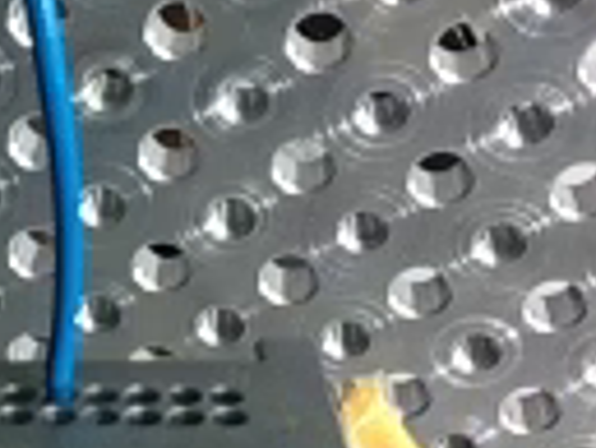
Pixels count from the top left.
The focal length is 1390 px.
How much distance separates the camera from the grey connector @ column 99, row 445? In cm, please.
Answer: 11.4cm.
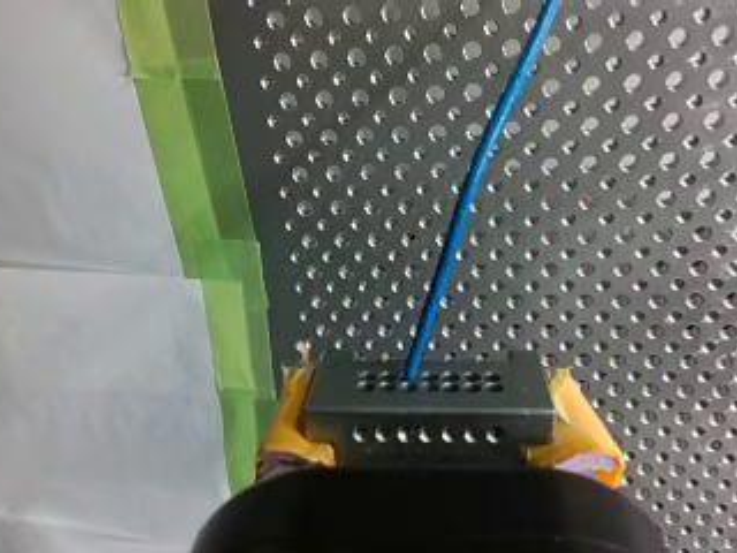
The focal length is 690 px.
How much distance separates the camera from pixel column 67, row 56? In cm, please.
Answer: 39.8cm.
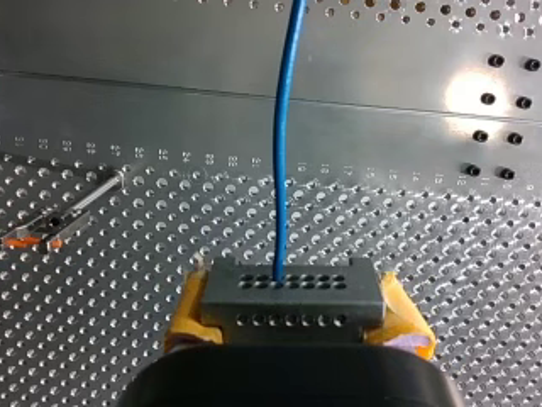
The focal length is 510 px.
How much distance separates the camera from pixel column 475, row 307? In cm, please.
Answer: 47.5cm.
